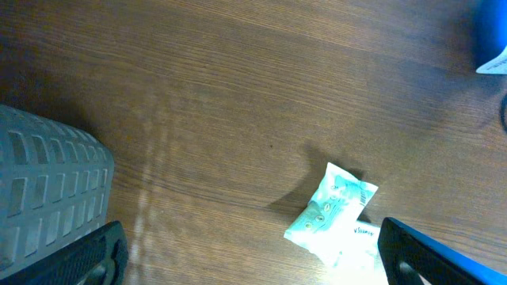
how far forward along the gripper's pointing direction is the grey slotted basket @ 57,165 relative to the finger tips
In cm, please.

approximately 12.2 cm

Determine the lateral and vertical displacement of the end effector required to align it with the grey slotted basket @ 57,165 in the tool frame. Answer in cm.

left: 17.3 cm and down: 4.4 cm

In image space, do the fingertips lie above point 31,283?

yes

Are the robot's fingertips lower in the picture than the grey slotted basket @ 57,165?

yes

